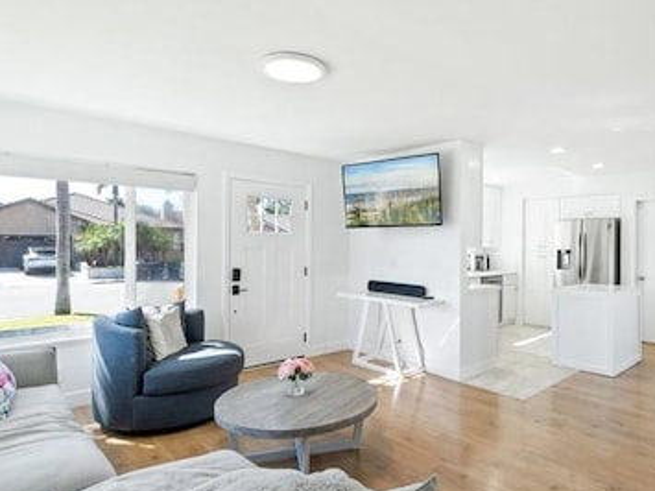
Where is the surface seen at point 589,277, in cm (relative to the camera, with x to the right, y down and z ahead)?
(343, 41, 515)

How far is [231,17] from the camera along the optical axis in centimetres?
196

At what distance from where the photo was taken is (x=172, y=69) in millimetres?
2617

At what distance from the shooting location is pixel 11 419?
237 centimetres

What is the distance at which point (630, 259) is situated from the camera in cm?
509

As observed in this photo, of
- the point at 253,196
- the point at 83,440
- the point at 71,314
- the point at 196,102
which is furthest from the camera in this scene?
the point at 253,196

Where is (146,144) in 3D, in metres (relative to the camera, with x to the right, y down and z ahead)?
(-1.51, -0.90, 4.09)

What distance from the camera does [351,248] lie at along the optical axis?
544 centimetres

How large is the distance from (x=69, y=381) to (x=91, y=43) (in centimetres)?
272

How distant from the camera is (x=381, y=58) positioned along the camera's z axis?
2.25 metres

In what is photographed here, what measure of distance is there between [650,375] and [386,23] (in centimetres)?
427

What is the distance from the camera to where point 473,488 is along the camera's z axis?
7.60 feet

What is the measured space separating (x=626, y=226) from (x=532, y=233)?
4.58ft

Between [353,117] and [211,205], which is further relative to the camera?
[211,205]

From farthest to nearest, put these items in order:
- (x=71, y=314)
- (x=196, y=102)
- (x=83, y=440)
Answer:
(x=71, y=314) → (x=196, y=102) → (x=83, y=440)

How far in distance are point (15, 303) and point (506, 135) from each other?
422 centimetres

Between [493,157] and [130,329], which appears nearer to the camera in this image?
[130,329]

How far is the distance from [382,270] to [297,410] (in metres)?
2.67

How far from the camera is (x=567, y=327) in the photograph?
4.32 meters

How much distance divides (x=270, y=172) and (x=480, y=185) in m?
2.24

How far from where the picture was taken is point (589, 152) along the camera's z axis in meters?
4.17

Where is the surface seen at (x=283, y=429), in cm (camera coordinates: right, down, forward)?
(-19, 93, 232)

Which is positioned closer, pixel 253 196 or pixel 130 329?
pixel 130 329
